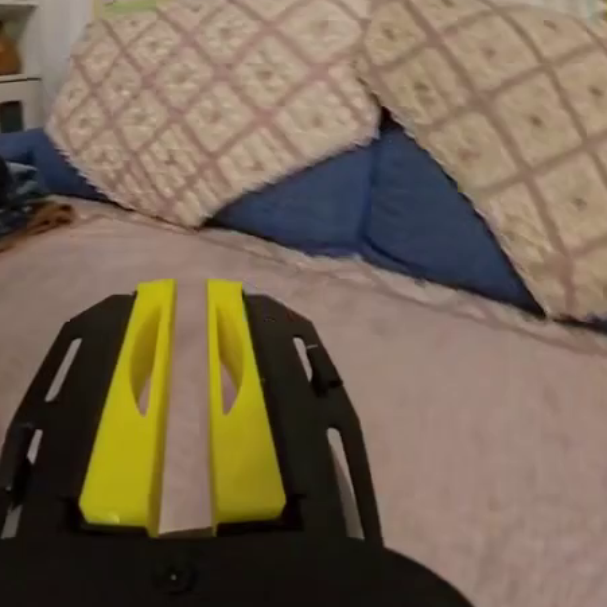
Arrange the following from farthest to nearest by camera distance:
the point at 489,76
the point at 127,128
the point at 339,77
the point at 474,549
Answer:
the point at 127,128
the point at 339,77
the point at 489,76
the point at 474,549

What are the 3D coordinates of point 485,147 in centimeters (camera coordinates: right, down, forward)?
(37.2, -29.2, 68.7)

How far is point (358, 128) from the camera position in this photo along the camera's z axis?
799mm

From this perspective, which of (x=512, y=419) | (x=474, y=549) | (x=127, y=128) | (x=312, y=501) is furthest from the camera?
(x=127, y=128)

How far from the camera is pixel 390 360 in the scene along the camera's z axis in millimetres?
567

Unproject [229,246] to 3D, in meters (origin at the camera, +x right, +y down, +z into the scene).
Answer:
(-0.166, -0.130, 0.848)

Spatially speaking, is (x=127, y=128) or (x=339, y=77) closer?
(x=339, y=77)

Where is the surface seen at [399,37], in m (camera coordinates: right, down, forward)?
(0.254, -0.589, 0.743)

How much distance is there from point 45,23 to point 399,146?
1726 millimetres

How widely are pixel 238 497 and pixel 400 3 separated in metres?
1.044

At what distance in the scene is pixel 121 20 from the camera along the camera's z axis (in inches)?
36.68

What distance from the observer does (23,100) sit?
127.1 centimetres

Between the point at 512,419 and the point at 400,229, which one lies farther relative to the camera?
the point at 400,229

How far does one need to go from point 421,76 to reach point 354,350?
59.9 centimetres

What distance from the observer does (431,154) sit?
2.408ft

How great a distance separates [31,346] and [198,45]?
2.804 feet

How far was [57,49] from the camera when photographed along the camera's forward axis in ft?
4.186

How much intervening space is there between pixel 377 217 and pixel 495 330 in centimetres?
34.1

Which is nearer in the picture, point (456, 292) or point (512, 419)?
point (512, 419)

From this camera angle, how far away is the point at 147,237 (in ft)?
2.749

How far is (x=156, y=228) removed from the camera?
0.895m

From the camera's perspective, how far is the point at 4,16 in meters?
1.105

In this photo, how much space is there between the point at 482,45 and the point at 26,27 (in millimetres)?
1948
